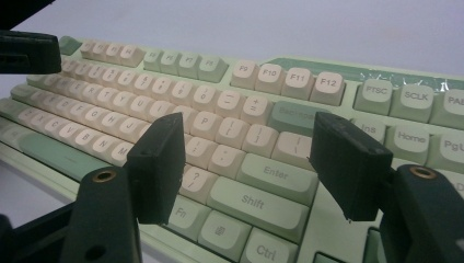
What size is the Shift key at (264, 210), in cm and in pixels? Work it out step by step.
True span ≈ 4.8 cm
Opposite edges: (212, 191), (304, 225)
Apparent span = √((304 - 212)² + (225 - 191)²) = 98 px
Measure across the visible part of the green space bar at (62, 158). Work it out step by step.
True span ≈ 1.8 cm
Opposite edges: (57, 170), (68, 145)
Apparent span = √((68 - 57)² + (170 - 145)²) = 27 px
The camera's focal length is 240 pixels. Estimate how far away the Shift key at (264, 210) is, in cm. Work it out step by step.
Depth = focal length × true span / apparent span = 240 × 4.8 / 98 = 11.8 cm
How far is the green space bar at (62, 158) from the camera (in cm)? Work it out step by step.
Depth = focal length × true span / apparent span = 240 × 1.8 / 27 = 16.0 cm
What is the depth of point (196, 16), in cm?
30.4
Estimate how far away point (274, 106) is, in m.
0.15
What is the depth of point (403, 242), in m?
0.06
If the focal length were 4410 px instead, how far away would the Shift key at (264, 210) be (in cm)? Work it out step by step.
Depth = focal length × true span / apparent span = 4410 × 4.8 / 98 = 216.0 cm
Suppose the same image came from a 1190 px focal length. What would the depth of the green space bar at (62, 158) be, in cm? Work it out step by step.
Depth = focal length × true span / apparent span = 1190 × 1.8 / 27 = 79.3 cm
